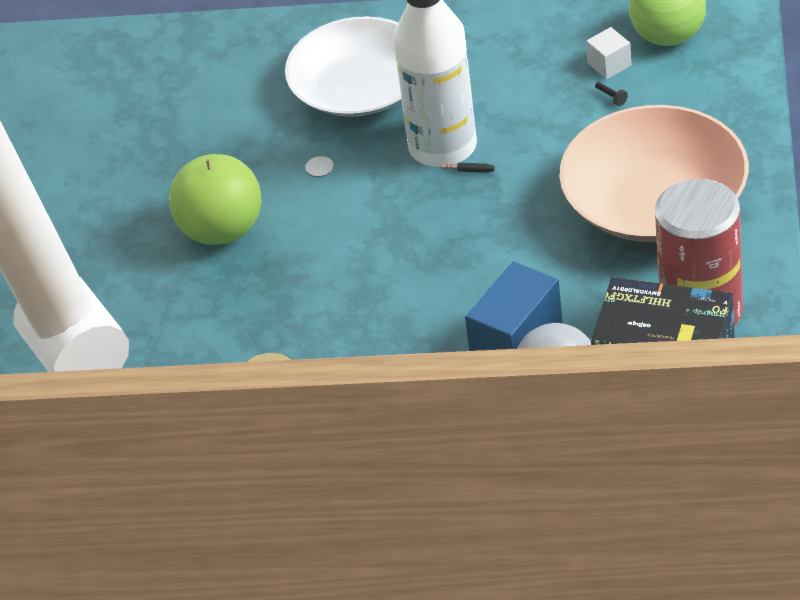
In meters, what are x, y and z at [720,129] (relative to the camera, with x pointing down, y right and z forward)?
(-0.143, 0.268, 2.632)

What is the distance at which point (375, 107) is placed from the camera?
8.889ft

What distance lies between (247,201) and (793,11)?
1.665 meters

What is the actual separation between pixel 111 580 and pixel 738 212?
30.64 inches

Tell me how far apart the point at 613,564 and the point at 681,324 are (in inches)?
19.99

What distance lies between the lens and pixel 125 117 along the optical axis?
2.772 metres

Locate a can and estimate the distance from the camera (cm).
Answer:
(700, 238), 243.3 cm

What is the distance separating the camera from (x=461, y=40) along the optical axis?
2.609m

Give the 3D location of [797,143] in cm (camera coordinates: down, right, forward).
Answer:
(-19.6, 49.8, 394.6)

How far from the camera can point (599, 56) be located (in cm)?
273.3

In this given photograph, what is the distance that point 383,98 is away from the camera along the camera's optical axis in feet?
9.020

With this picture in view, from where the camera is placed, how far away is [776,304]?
2.538 m

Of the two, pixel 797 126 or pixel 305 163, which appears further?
pixel 797 126

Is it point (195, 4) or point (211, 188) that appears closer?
point (211, 188)

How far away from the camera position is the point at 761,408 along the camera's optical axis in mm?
1720

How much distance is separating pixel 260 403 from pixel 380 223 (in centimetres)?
93.0

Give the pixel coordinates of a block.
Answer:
(513,309)

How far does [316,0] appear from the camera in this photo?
423.0 centimetres

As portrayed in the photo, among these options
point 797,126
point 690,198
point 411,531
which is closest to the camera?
point 411,531
